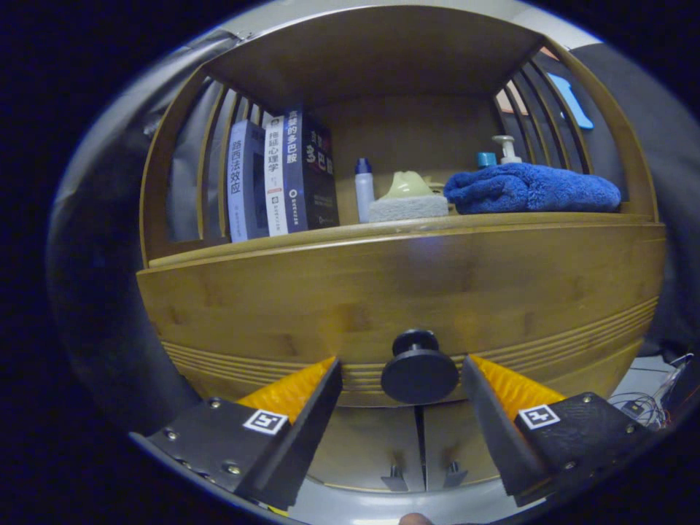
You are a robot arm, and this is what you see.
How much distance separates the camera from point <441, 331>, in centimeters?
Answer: 12.4
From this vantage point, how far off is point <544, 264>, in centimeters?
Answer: 10.5
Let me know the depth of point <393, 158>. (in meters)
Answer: 0.451
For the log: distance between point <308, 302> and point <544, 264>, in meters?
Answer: 0.142
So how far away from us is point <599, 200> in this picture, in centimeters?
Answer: 11.8
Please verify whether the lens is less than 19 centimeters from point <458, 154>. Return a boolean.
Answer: False
